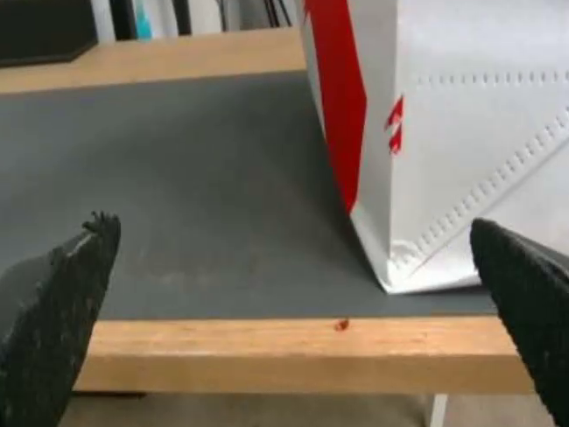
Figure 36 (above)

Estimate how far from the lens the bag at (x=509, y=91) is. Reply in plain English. The depth is 0.224 metres.
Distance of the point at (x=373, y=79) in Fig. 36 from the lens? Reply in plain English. The camera is 0.237 metres from the point at (x=373, y=79) in Fig. 36.
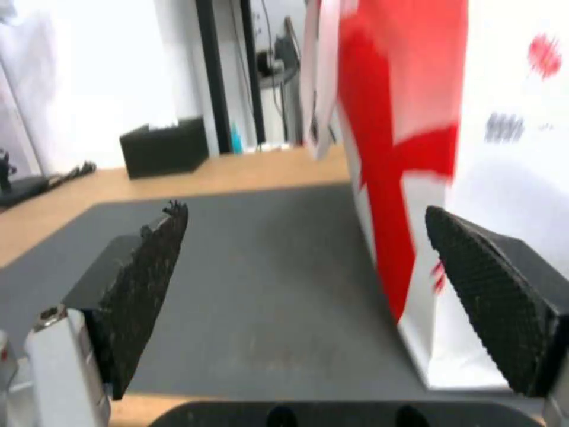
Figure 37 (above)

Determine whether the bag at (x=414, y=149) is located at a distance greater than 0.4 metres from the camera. no
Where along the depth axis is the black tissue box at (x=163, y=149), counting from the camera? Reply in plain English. Approximately 0.774 metres.
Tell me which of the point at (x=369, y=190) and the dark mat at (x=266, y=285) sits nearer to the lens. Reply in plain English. Looks like the point at (x=369, y=190).
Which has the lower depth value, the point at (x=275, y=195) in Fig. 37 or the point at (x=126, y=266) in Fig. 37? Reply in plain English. The point at (x=126, y=266) in Fig. 37 is closer to the camera.
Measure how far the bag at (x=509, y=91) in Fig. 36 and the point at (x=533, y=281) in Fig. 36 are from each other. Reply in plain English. Close to 0.146 metres.
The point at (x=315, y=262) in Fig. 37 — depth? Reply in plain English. It's 0.403 metres away.
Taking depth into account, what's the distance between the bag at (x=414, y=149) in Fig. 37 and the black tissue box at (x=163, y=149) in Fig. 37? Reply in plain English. About 0.712 metres.
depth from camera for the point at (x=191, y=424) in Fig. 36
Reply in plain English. 1.173 metres or so.
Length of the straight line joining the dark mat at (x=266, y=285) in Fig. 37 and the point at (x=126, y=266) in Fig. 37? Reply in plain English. Around 0.305 metres.
